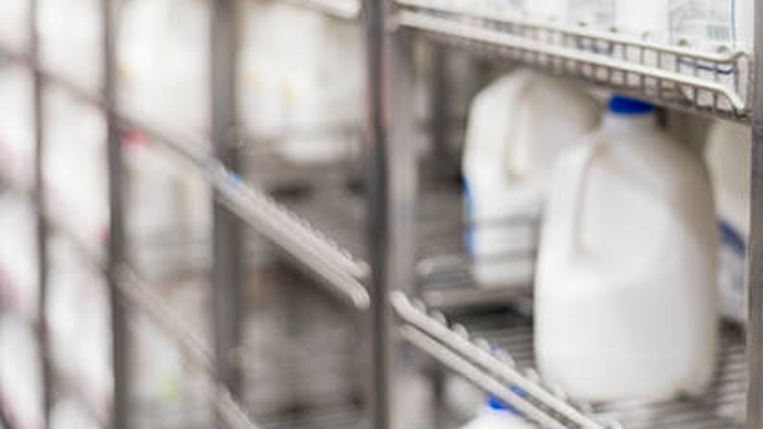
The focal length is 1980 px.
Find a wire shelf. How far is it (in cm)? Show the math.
Location: (593, 56)
Edges: (398, 12), (745, 93)
Size in the image = √((745 - 398)² + (93 - 12)²) = 356 px
True size ≈ 26.2 cm
Depth = focal length × true size / size in the image = 1980 × 26.2 / 356 = 145.7 cm
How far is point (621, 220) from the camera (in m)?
1.618
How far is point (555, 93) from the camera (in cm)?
189.8
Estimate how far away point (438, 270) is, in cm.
193.4
